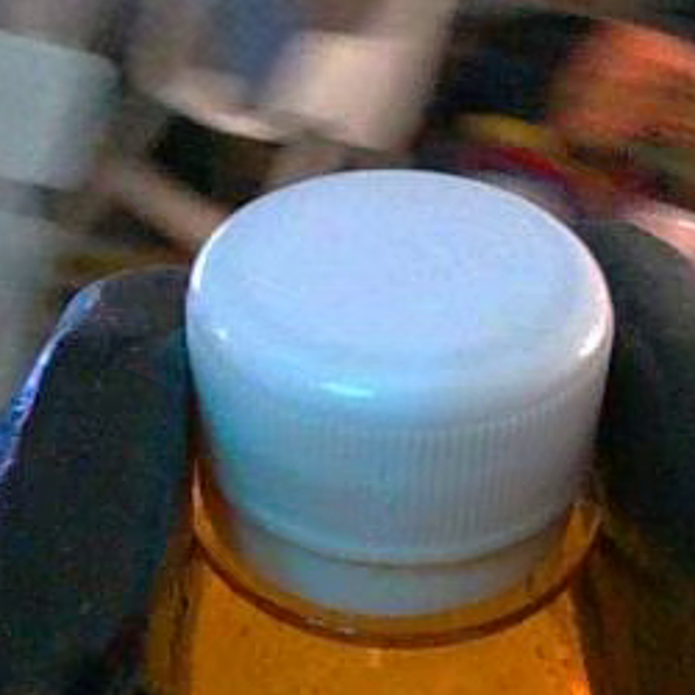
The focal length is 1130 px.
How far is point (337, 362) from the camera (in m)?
0.067
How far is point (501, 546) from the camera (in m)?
0.070
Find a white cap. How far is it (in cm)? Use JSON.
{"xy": [401, 332], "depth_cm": 6.9}
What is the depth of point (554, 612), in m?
0.074
